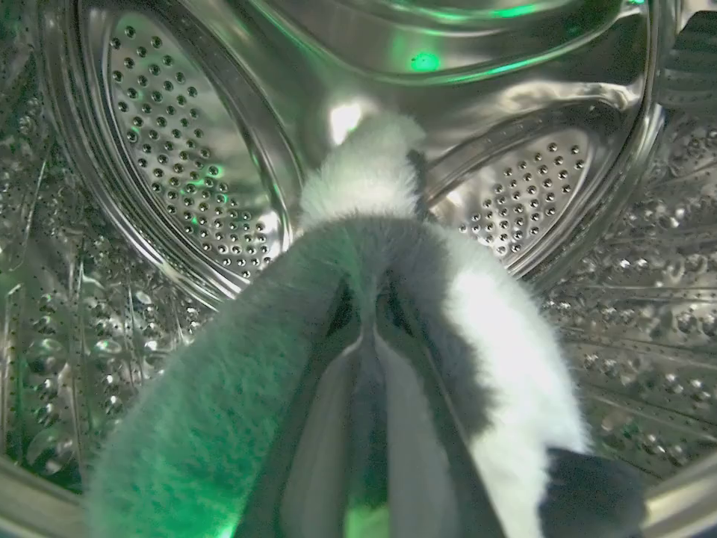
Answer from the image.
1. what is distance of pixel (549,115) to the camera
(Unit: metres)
0.328 metres
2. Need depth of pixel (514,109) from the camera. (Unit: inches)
12.8 inches
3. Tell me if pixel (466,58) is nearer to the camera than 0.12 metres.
Nope
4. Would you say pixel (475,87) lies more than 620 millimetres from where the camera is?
Nope
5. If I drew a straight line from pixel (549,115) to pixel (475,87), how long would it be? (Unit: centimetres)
7.9 centimetres
